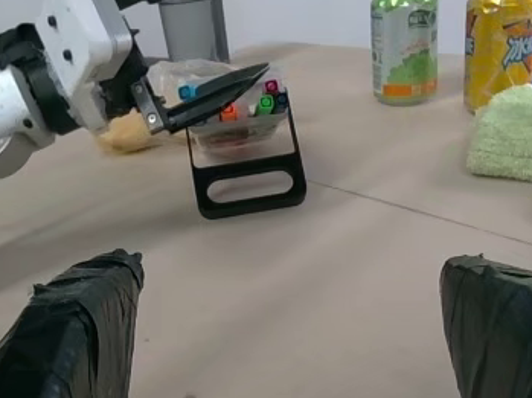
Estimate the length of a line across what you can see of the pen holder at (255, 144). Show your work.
Actual span ≈ 7.6 cm
Endpoints: (189, 158), (295, 137)
Span in pixels = √((295 - 189)² + (158 - 137)²) = 108 px
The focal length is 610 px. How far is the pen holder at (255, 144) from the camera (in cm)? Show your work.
Depth = focal length × actual span / span in pixels = 610 × 7.6 / 108 = 42.9 cm
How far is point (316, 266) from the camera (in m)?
0.34
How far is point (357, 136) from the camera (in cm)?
51.8
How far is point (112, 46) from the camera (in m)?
0.30
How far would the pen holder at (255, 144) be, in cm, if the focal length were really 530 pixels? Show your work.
Depth = focal length × actual span / span in pixels = 530 × 7.6 / 108 = 37.3 cm
